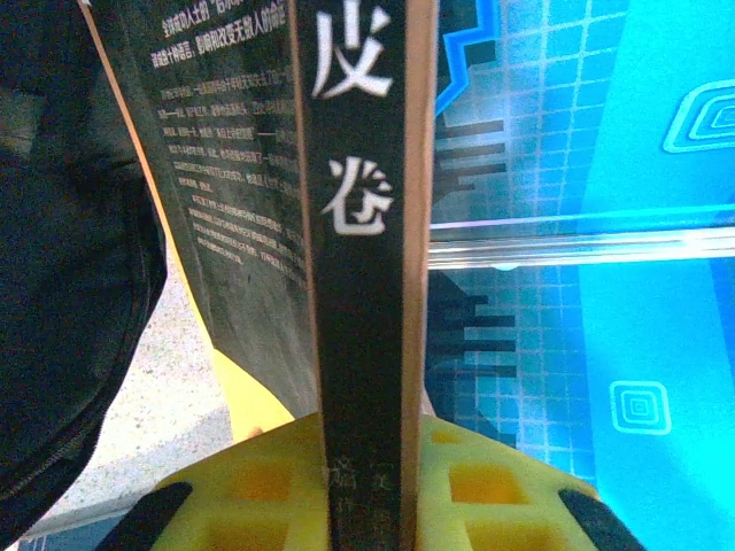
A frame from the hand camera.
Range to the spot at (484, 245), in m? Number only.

0.802

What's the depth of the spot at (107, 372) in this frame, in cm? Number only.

27.4

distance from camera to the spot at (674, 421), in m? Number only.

0.643

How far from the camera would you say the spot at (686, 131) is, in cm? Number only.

51.0

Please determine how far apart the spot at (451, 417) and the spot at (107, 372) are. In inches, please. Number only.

23.1

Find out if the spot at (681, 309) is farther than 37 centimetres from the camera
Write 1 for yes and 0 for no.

1

